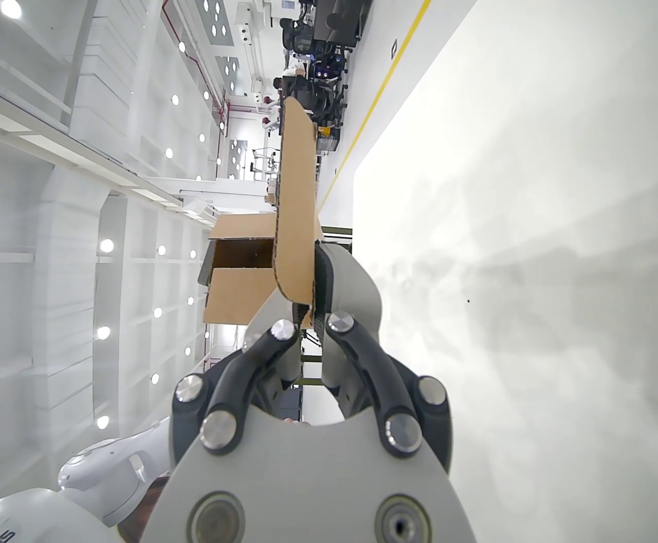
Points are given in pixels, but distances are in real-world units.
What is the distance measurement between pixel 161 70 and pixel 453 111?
249.13 inches

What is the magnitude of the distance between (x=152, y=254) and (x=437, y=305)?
5484 millimetres

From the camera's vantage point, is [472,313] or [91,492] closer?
[472,313]

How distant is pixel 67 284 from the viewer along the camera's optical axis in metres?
3.095

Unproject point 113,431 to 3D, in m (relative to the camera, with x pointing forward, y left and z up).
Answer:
(3.388, 3.197, -2.655)

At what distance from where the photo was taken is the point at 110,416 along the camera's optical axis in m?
3.403

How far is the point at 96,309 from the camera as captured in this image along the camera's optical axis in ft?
12.030

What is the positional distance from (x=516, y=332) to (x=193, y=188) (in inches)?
223.92

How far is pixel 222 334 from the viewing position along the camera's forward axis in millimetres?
6260

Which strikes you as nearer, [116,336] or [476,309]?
[476,309]

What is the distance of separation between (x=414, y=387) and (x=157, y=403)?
239.43 inches

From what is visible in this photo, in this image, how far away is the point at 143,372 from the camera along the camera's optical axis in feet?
13.553

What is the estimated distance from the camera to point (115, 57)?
3.426 metres

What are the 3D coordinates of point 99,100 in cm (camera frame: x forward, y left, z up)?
(323.5, 322.5, 224.2)

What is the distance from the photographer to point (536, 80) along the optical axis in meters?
0.179

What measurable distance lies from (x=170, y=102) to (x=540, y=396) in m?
6.479

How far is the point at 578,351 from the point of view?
5.81 inches

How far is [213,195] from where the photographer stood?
507.0 centimetres

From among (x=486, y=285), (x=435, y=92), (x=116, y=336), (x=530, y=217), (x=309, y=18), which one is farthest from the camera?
(x=116, y=336)

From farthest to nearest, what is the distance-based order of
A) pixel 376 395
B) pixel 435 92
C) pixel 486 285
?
pixel 435 92 → pixel 486 285 → pixel 376 395

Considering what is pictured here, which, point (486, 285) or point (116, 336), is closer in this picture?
point (486, 285)

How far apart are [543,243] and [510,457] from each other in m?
0.183

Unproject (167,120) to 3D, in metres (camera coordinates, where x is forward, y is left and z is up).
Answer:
(4.713, 3.132, 2.711)
